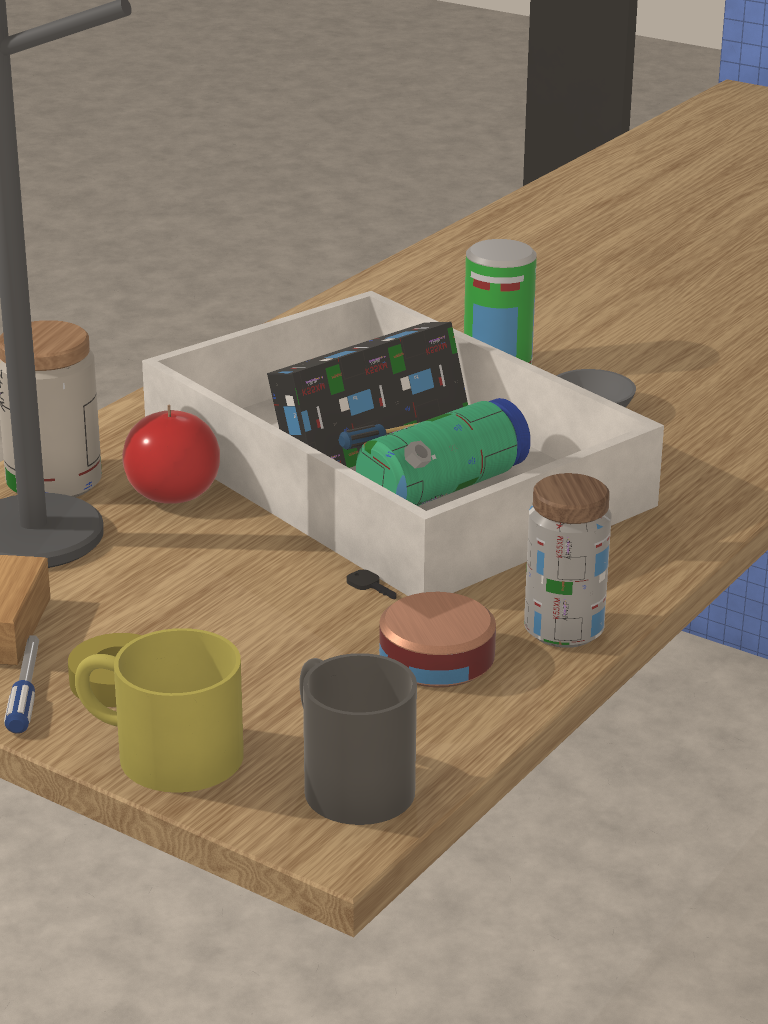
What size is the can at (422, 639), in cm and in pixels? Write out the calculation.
Physical span: about 8.4 cm
Opposite edges: (379, 639), (495, 639)
Span in pixels = 495 - 379 = 116 px
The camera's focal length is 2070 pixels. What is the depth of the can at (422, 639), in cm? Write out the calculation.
Depth = focal length * physical span / span in pixels = 2070 * 8.4 / 116 = 149.9 cm
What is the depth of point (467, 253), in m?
1.927
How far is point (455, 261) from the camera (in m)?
2.237
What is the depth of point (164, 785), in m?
1.373
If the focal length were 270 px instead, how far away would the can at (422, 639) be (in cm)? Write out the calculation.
Depth = focal length * physical span / span in pixels = 270 * 8.4 / 116 = 19.6 cm
